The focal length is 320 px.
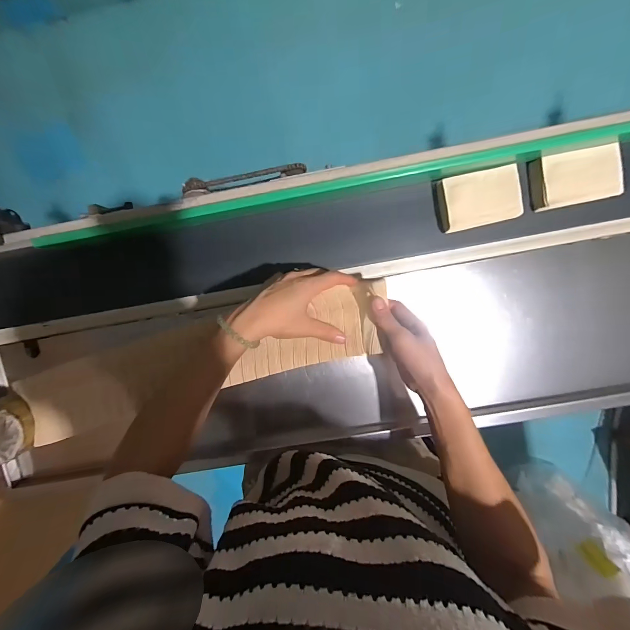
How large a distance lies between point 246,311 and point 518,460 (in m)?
1.445

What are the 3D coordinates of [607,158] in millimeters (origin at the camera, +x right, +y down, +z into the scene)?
(386, -208, 457)

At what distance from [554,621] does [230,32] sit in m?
2.195

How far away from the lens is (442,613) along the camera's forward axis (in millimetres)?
215

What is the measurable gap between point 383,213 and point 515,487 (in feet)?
4.276

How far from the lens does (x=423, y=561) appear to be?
246mm

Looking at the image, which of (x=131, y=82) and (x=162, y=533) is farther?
(x=131, y=82)

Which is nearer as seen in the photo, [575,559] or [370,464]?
[370,464]

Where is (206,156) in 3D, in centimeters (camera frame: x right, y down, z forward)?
(-57.0, -81.8, 164.3)

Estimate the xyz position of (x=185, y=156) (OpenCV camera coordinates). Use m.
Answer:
(-0.666, -0.799, 1.604)

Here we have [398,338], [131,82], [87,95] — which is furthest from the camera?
[131,82]

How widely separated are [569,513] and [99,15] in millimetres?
2681

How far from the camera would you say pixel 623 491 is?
4.423ft

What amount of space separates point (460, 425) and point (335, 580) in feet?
0.719

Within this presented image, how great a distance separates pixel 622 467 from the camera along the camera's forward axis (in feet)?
4.403

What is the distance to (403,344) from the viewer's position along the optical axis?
15.68 inches

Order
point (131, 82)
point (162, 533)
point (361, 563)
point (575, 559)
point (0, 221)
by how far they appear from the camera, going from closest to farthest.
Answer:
1. point (361, 563)
2. point (162, 533)
3. point (0, 221)
4. point (575, 559)
5. point (131, 82)

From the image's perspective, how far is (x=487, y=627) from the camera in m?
0.211

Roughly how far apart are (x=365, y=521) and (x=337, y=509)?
0.125 ft

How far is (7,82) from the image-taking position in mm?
1136

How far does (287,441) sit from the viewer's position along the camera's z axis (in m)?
0.526

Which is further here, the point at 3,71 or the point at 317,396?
the point at 3,71

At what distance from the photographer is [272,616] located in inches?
8.22
